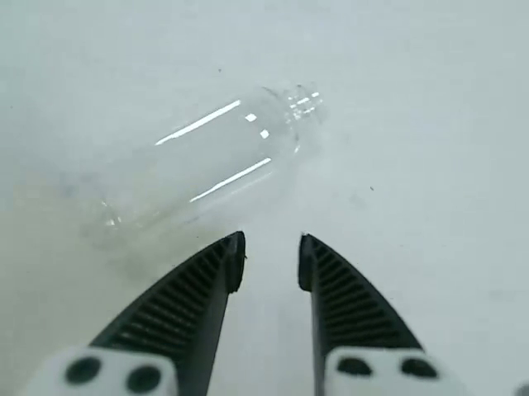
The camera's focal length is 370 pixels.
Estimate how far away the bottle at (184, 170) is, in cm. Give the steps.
Real size ≈ 12.9 cm
Edge pixels: (90, 222), (320, 96)
Size in pixels = √((320 − 90)² + (222 − 96)²) = 262 px
Depth = focal length × real size ÷ size in pixels = 370 × 12.9 ÷ 262 = 18.2 cm
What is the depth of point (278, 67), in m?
0.181
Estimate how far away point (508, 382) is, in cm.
20.1
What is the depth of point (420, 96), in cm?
18.3
